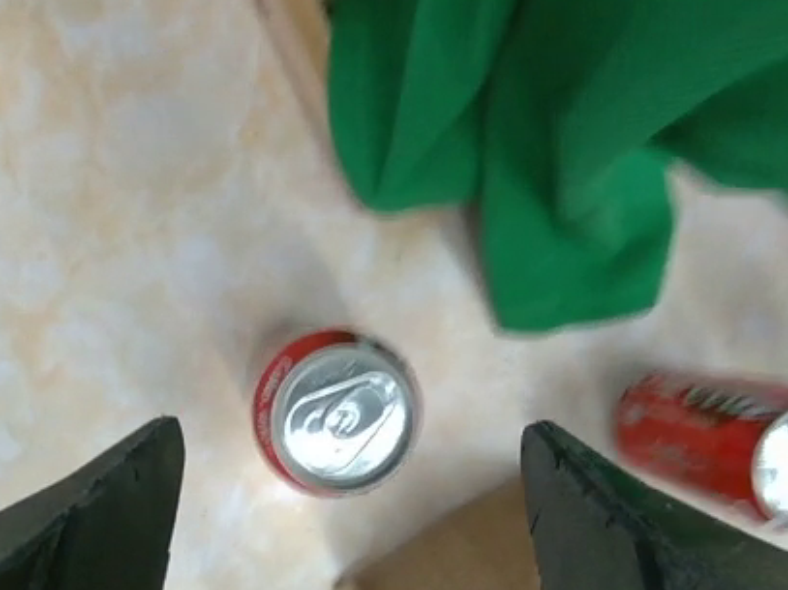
For a two-finger grasp, how wide is the can at (x=335, y=405)? I need it in metres. Approx. 0.060 m.
